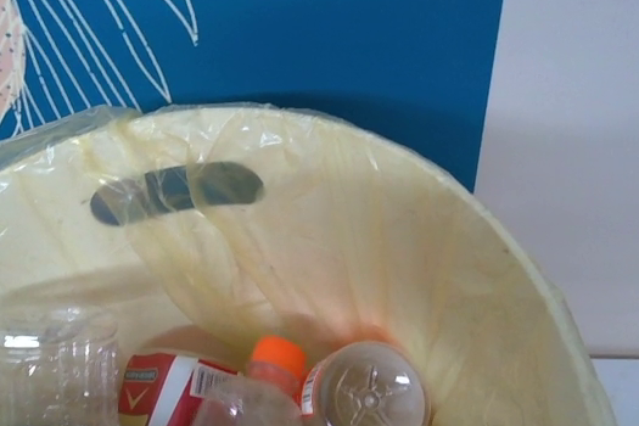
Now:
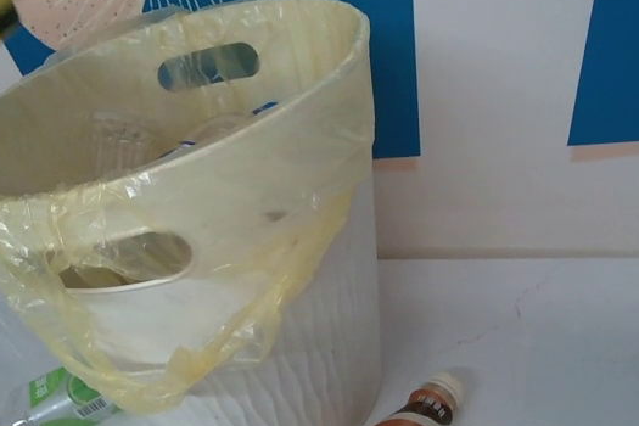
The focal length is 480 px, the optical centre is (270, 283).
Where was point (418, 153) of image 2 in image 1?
hidden
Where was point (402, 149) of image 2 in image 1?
hidden
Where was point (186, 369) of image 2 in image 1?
out of view
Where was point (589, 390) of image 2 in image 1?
out of view
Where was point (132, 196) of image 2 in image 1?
out of view
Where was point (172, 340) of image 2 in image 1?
out of view
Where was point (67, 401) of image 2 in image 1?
out of view
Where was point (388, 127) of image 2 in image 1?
hidden
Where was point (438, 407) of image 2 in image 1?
out of view
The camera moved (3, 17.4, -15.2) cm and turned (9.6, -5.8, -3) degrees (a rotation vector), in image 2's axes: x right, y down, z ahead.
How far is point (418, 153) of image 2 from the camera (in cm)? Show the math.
Match in image 1: hidden, so can't triangulate
Estimated depth: about 46.3 cm
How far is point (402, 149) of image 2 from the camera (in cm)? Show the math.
Match in image 1: hidden, so can't triangulate
Estimated depth: about 46.5 cm
